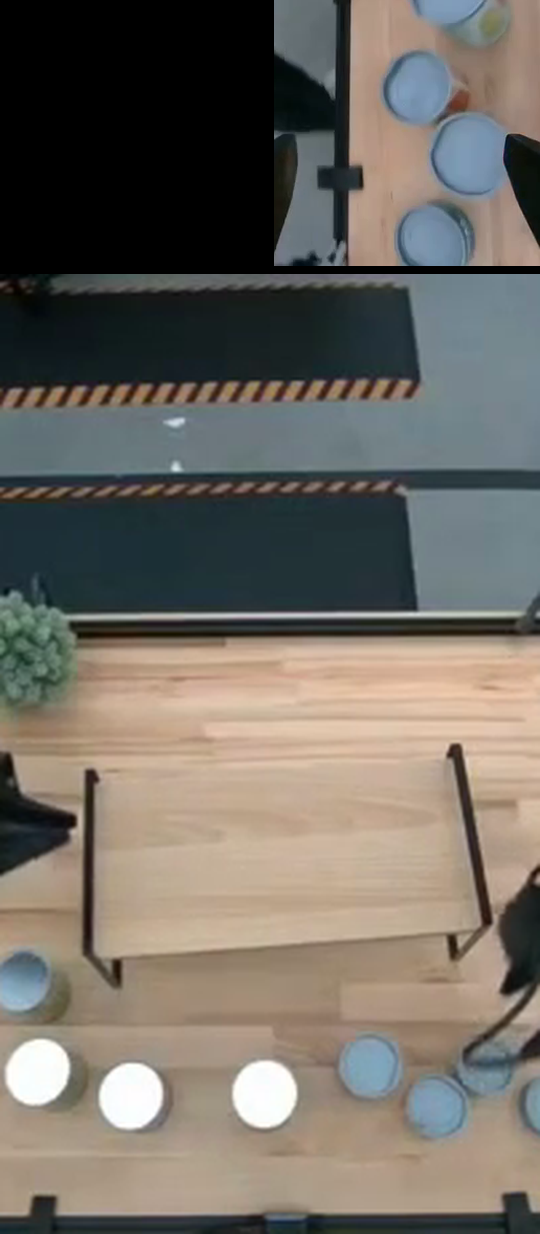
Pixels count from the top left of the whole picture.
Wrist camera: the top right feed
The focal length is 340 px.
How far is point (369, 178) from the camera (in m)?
0.34
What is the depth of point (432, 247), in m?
0.27
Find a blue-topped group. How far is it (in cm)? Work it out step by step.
Position in the image: (470, 154)
Edges: (464, 193), (470, 112)
Span in pixels = sqrt((470 - 464)^2 + (193 - 112)^2) = 81 px
Physical span ≈ 5.9 cm
Distance from the camera = focal length * physical span / span in pixels = 340 * 5.9 / 81 = 24.8 cm
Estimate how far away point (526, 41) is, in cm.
28.5
